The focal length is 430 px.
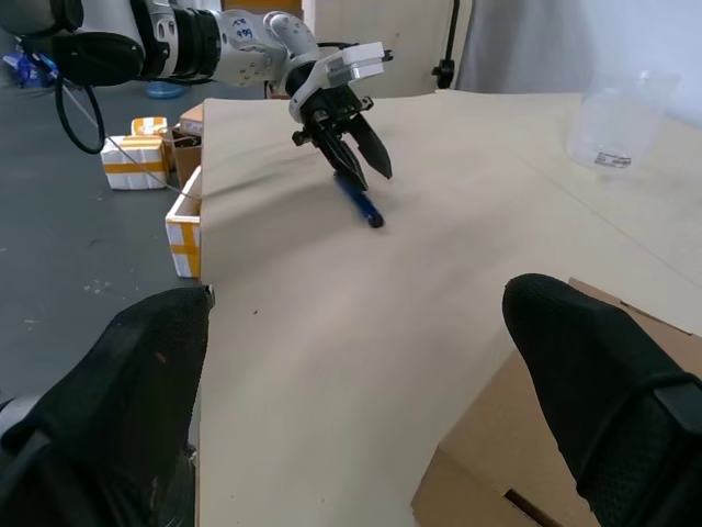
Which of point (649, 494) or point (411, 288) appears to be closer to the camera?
point (649, 494)

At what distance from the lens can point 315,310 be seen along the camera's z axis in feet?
1.05

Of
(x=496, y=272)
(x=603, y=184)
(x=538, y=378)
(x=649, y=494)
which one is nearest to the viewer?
(x=649, y=494)

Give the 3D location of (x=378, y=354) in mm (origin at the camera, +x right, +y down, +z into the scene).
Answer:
(23, 60, 286)

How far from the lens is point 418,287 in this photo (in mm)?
344

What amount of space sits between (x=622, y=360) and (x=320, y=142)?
0.38m

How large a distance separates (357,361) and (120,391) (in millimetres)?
228

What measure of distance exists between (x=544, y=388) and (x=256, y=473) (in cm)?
18.1

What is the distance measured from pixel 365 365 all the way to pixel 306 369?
0.124ft

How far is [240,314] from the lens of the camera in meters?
0.32

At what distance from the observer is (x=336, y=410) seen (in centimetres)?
25.2

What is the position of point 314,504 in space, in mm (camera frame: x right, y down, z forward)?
(-14, 117, 209)

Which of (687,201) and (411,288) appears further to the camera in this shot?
(687,201)

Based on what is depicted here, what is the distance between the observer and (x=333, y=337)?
0.30 metres

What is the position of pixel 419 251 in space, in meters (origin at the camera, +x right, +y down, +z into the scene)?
(0.067, -0.010, 0.381)

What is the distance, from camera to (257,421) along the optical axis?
0.24m

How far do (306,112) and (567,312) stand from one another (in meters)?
0.37

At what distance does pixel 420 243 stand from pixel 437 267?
0.119 feet

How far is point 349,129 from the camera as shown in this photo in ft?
1.41

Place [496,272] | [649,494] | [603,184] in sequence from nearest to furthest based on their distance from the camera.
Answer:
1. [649,494]
2. [496,272]
3. [603,184]

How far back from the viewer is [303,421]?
0.25 m

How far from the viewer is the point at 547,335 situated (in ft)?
0.27
